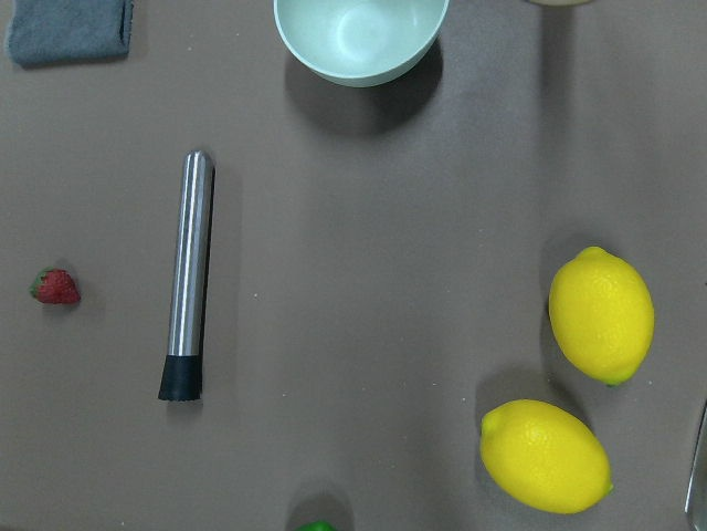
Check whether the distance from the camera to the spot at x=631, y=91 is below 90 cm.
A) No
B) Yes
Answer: B
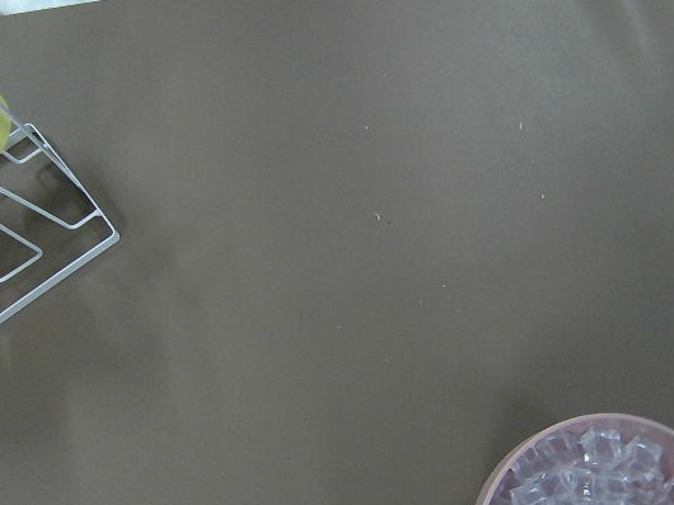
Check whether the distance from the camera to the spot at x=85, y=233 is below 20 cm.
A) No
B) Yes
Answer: A
